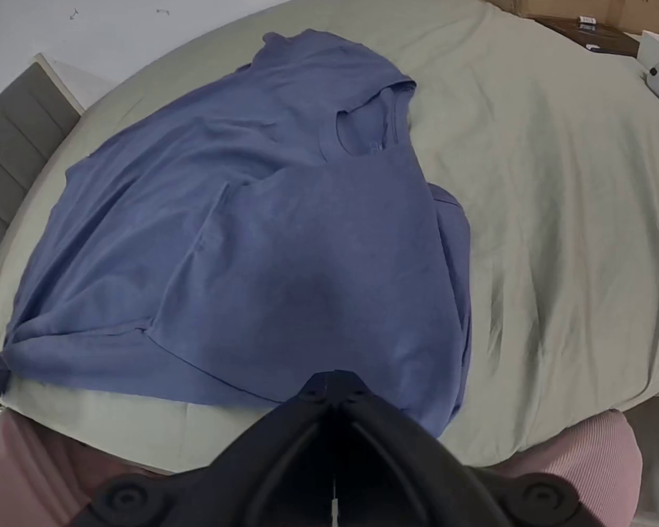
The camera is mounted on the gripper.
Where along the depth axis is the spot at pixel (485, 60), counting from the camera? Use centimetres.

28.9 cm

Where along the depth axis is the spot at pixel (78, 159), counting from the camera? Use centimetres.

52.2 cm

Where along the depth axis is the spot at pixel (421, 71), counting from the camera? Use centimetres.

30.0 cm

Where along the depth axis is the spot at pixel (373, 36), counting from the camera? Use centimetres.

38.5 cm

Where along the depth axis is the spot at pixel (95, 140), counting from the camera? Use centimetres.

53.7 cm

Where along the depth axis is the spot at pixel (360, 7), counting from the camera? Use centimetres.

50.1 cm

